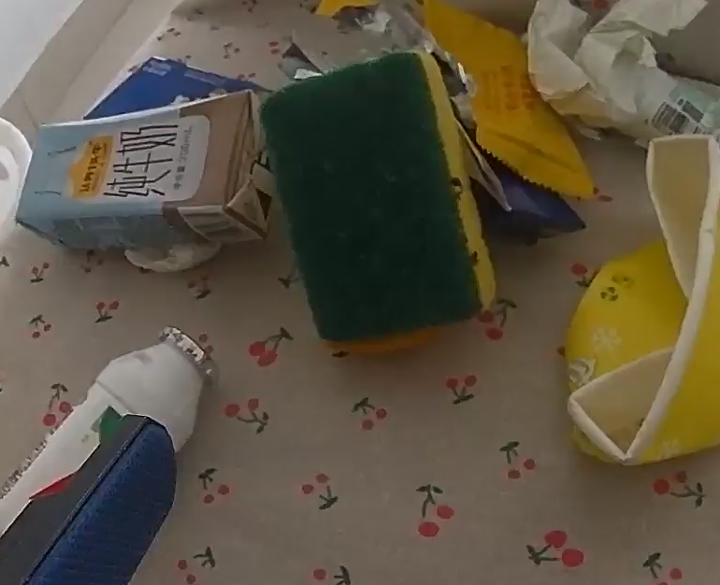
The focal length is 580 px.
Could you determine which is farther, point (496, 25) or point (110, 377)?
point (496, 25)

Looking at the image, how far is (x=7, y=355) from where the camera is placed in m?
0.26

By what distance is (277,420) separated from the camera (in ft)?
0.75

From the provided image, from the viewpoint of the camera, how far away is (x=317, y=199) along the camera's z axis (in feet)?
0.64

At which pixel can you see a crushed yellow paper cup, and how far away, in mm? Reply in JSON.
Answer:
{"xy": [687, 356], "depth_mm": 152}

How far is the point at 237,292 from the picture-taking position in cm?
26.1

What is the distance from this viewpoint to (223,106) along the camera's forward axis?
0.22 metres

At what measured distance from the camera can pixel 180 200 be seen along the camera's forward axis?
8.32 inches

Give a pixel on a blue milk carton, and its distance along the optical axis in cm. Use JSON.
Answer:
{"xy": [145, 169], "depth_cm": 22.0}

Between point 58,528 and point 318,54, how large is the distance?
0.31m

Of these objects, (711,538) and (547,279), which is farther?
(547,279)

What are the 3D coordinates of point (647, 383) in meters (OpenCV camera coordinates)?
(0.081, 0.028, 0.165)

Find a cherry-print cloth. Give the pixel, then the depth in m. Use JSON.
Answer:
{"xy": [472, 562], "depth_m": 0.189}

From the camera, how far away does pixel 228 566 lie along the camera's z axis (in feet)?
0.66

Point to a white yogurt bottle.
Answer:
(98,421)

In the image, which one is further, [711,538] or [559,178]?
[559,178]

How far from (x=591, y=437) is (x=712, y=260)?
65 millimetres

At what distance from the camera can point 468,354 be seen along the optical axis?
231mm

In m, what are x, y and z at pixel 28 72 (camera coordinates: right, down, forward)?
(-0.500, -0.295, 0.782)

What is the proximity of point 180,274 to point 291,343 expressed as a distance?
0.215 ft

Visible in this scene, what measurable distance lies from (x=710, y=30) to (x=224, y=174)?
246 mm
